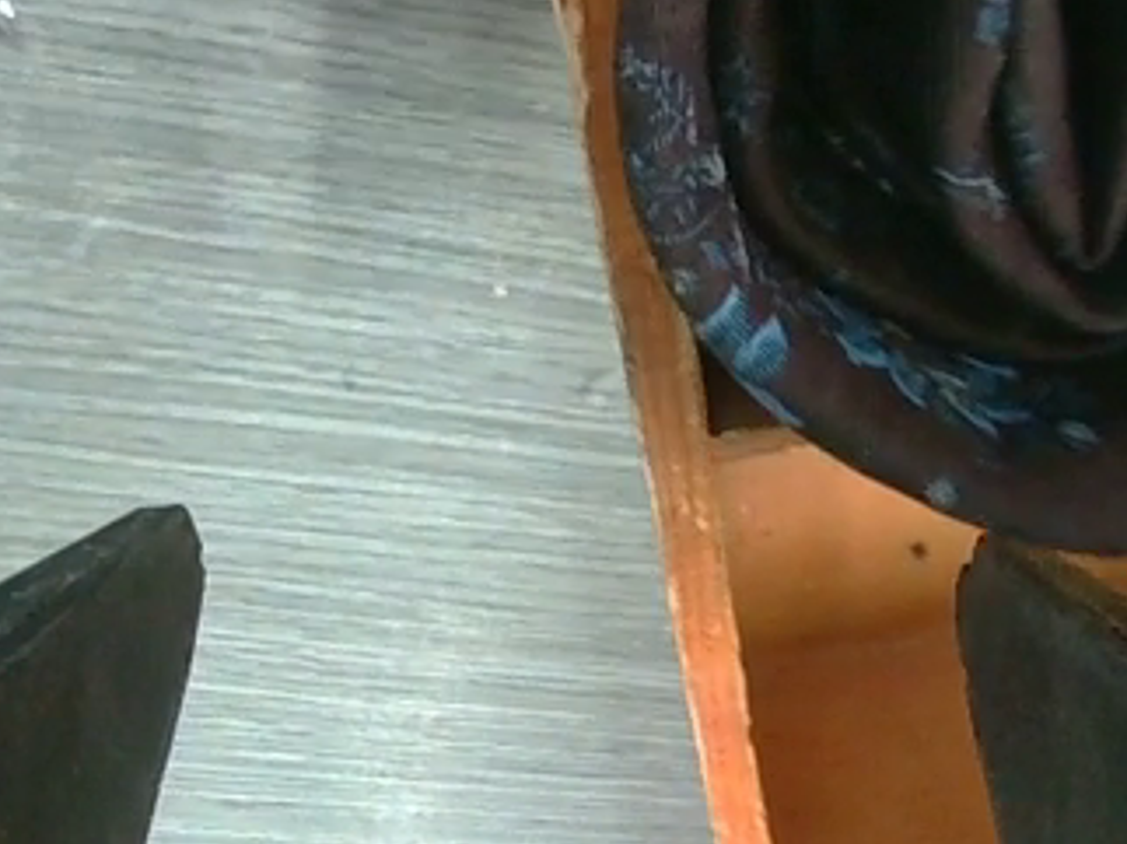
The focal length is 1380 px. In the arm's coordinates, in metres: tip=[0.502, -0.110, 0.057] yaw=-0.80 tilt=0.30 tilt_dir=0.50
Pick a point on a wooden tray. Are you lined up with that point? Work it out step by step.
Wooden tray: pixel (841, 810)
Going straight down, the gripper lands at: (554, 348)
Gap right in the image ≈ 0.039 m
Gap up in the image ≈ -0.062 m
Image right, in the arm's axes = (cos(yaw), sin(yaw)) = (cos(-0.80), sin(-0.80)) = (0.697, -0.717)
Image up, in the arm's axes = (-sin(yaw), cos(yaw)) = (0.717, 0.697)
Move = gap right × image right + gap up × image up = 0.039 × (0.697, -0.717) + (-0.062) × (0.717, 0.697) = (-0.017, -0.071) m
Goal = tip + move = (0.502, -0.110) + (-0.017, -0.071) = (0.485, -0.181) m
Length of the move = √((-0.017)² + (-0.071)²) = 0.073 m
Lined up (within 0.02 m)? 0.073 ≥ 0.02, so no
